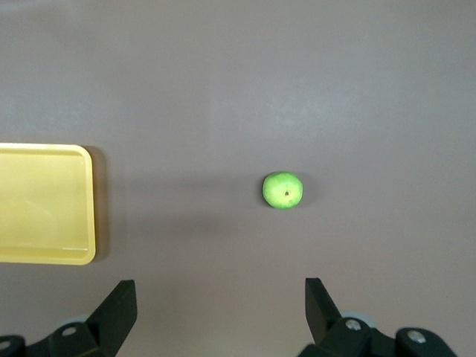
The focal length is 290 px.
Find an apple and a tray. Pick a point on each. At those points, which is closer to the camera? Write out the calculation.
Apple: pixel (282, 190), depth ≈ 54.5 cm
Tray: pixel (44, 256), depth ≈ 63.7 cm
Depths: 54.5 < 63.7
Answer: apple
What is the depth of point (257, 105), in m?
0.590
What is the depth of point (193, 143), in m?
0.607
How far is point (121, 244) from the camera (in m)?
0.647
